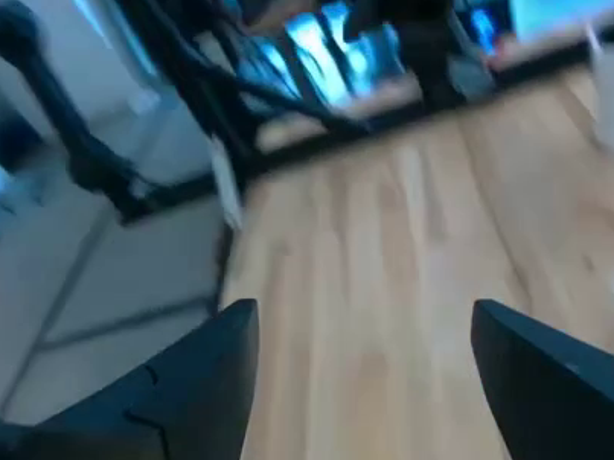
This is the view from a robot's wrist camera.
Of the spot at pixel (110,81) and the spot at pixel (66,319), is the latter farther from the camera? Answer: no
Would you say the spot at pixel (166,296) sits under 5.1 meters away from the camera? Answer: yes
In this photo, does the spot at pixel (37,188) lie less than 7 meters from the point the shot was taken from? Answer: yes
Estimate the camera's range to the spot at pixel (329,408). Answer in m. Answer: 0.49 meters
Tell me if the spot at pixel (384,191) is beyond 0.5 meters from the camera. Answer: yes
Based on this photo, what's the distance between the spot at pixel (384,191) and the spot at pixel (361,175) (m)? Answer: 0.06 meters
